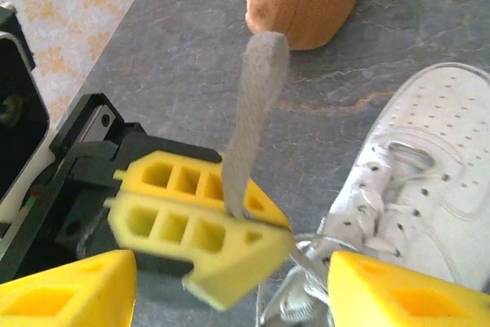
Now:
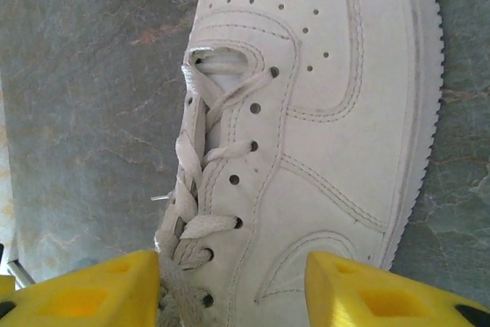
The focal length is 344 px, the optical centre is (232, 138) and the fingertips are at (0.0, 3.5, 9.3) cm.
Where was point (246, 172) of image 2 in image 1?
[407, 226]
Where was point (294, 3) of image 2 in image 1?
[468, 147]
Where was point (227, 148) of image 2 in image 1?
[401, 207]
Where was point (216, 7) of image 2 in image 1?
[417, 126]
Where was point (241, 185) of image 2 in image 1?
[403, 232]
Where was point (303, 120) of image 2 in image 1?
[448, 212]
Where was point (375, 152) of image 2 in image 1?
[480, 251]
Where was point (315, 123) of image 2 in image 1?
[454, 217]
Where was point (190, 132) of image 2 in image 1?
[378, 187]
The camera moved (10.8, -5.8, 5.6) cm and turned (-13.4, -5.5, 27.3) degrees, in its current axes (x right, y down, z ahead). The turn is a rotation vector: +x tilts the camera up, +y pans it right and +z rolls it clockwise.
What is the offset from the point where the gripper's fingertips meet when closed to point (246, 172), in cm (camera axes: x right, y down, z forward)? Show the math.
Same point in image 1: (407, 226)
Lens distortion: small
Corrected for the turn = (407, 226) rotated by (13.4, 5.5, -27.3) degrees = (452, 47)
Disparity in x = 452 - 246 = 206 px
Pixels from centre = 452 - 232 = 220 px
Depth = (focal length * move right - pixels from centre * move ahead) / disparity = (344 * 10.8 - 220 * 5.6) / 206 = (3715.2 - 1232) / 206 = 2483.2 / 206 = 12.1 cm
Right of the camera = (x - centre x) * depth / focal length = (246 - 232) * 12.1 / 344 = 0.5 cm
Down from the camera = (y - centre y) * depth / focal length = (172 - 138) * 12.1 / 344 = 1.2 cm
From the fingertips = (right, down, depth) - fingertips = (0.5, 1.2, 12.1) - (0.0, 3.5, 9.3) = (0.5, -2.3, 2.8) cm
Between the fingers? no
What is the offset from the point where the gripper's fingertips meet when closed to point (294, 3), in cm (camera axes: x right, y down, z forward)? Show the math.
Same point in image 1: (468, 147)
Lens distortion: small
Corrected for the turn = (468, 147) rotated by (13.4, 5.5, -27.3) degrees = (490, -69)
Disparity in x = 490 - 294 = 196 px
Pixels from centre = 490 - 232 = 258 px
Depth = (focal length * move right - pixels from centre * move ahead) / disparity = (344 * 10.8 - 258 * 5.6) / 196 = (3715.2 - 1444.8) / 196 = 2270.4 / 196 = 11.6 cm
Right of the camera = (x - centre x) * depth / focal length = (294 - 232) * 11.6 / 344 = 2.1 cm
Down from the camera = (y - centre y) * depth / focal length = (3 - 138) * 11.6 / 344 = -4.6 cm
From the fingertips = (right, down, depth) - fingertips = (2.1, -4.6, 11.6) - (0.0, 3.5, 9.3) = (2.1, -8.1, 2.3) cm
Between the fingers? no
